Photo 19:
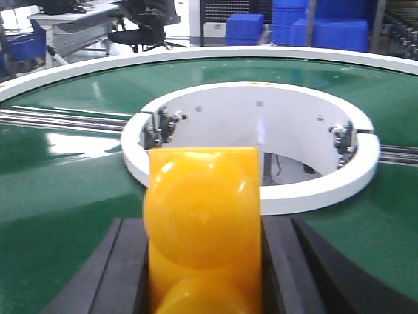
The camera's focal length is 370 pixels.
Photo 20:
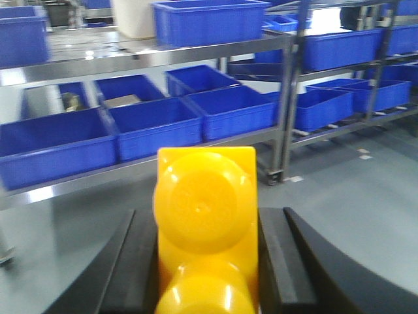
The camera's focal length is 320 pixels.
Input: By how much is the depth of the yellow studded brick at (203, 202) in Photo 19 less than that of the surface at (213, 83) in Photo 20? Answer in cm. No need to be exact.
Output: 220cm.
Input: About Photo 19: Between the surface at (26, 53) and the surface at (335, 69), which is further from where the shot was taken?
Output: The surface at (26, 53).
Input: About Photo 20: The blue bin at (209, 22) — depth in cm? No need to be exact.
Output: 138cm.
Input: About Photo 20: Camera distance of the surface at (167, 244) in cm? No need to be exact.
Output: 9cm.
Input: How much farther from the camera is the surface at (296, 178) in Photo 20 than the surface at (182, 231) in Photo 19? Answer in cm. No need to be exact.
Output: 195cm.
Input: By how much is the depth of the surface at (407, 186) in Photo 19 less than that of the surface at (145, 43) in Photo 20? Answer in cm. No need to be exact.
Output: 80cm.
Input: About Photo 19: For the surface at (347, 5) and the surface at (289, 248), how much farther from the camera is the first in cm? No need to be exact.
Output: 280cm.
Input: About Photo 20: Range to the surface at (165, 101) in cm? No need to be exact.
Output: 178cm.
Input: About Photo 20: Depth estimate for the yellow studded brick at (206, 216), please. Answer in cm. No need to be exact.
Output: 9cm.
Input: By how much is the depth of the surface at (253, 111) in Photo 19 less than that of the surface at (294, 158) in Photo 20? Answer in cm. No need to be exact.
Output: 107cm.
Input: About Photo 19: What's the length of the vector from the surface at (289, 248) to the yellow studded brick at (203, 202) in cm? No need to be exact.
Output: 3cm.
